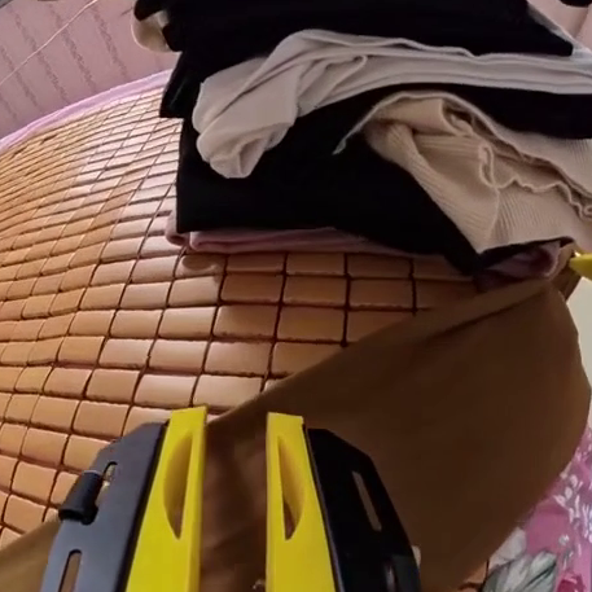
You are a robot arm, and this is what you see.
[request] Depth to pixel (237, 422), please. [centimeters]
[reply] 18.1 cm
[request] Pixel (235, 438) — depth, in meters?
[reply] 0.178 m
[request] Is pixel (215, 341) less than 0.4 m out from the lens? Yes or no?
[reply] Yes
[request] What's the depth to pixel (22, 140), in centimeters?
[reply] 63.5 cm
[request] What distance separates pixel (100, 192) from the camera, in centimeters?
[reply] 37.7 cm
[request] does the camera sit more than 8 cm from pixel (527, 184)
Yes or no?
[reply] Yes
